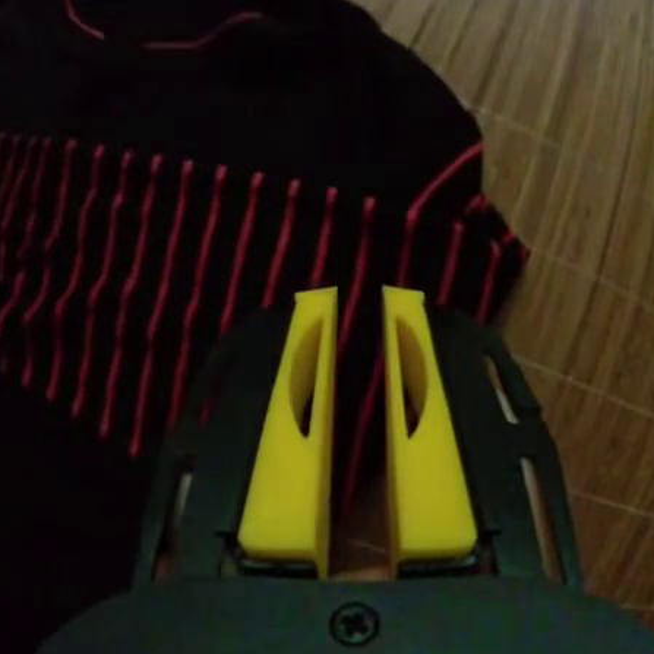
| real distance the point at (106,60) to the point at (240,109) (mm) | 131 |
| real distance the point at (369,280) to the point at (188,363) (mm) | 114 |
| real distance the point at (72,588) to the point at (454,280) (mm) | 351 |
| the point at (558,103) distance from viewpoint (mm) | 223 |
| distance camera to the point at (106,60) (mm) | 245 |
